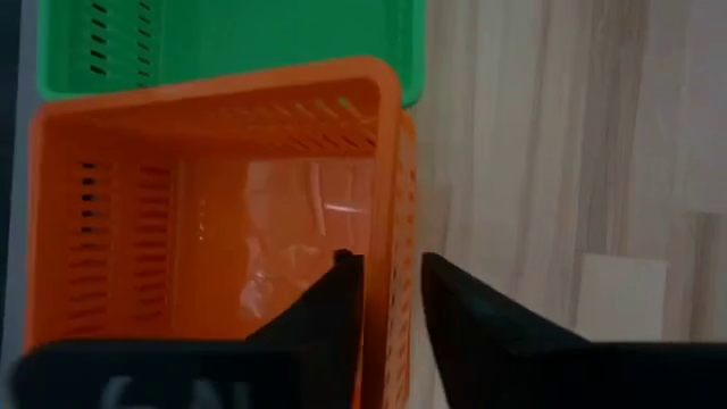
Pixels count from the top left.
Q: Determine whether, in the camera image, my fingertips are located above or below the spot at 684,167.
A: below
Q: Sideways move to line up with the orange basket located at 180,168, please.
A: left 4 inches
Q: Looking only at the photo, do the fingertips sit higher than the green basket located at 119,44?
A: no
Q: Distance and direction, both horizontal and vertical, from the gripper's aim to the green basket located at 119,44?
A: left 5 inches; up 3 inches
